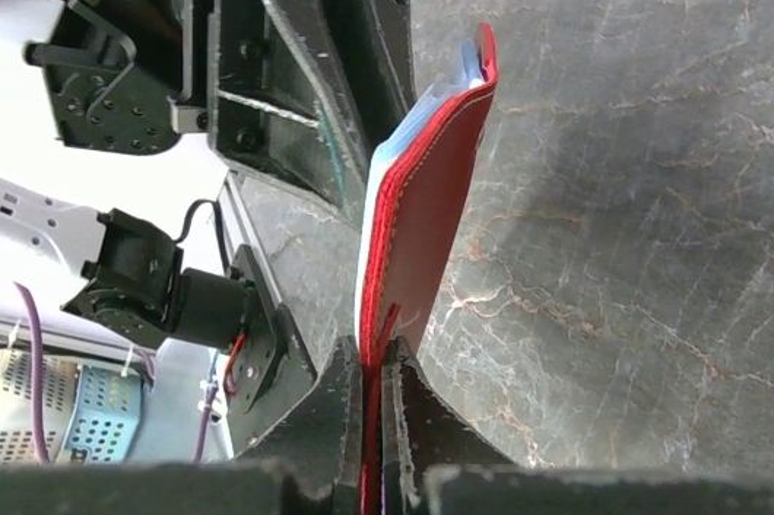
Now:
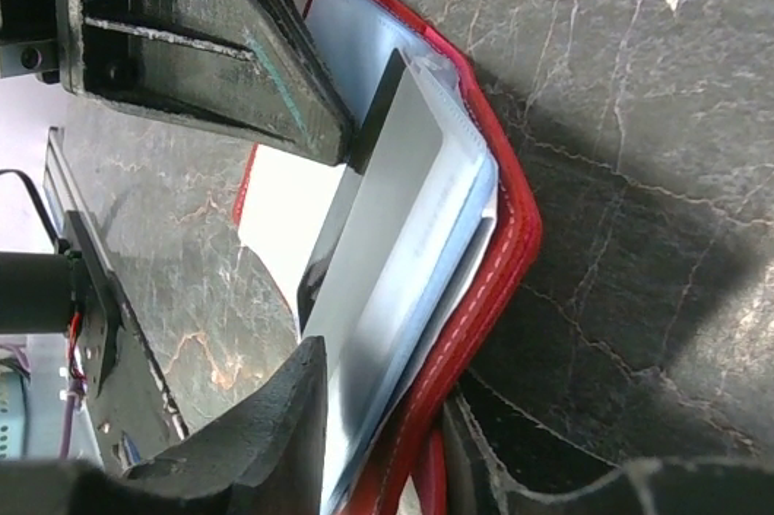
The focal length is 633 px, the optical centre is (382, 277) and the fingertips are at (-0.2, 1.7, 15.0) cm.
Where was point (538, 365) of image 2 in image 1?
[772, 447]
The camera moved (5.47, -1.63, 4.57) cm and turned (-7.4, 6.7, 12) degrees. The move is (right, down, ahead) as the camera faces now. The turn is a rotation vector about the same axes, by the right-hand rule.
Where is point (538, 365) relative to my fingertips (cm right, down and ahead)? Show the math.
Same point in image 1: (772, 447)
Lens distortion: small
Corrected for the turn = (772, 447) rotated by (7.4, -6.7, -12) degrees = (687, 285)
Disparity in x = 687 − 538 = 149 px
Pixels from centre = 687 − 382 = 305 px
Depth = (focal length × move right − pixels from centre × move ahead) / disparity = (633 × 5.47 − 305 × 4.57) / 149 = (3462.51 − 1393.85) / 149 = 2068.66 / 149 = 13.9 cm
Right of the camera = (x − centre x) × depth / focal length = (538 − 382) × 13.9 / 633 = 3.4 cm
Down from the camera = (y − centre y) × depth / focal length = (365 − 277) × 13.9 / 633 = 1.9 cm
From the fingertips = (right, down, depth) − fingertips = (3.4, 1.9, 13.9) − (-0.2, 1.7, 15.0) = (3.6, 0.2, -1.1) cm
Between the fingers? maybe
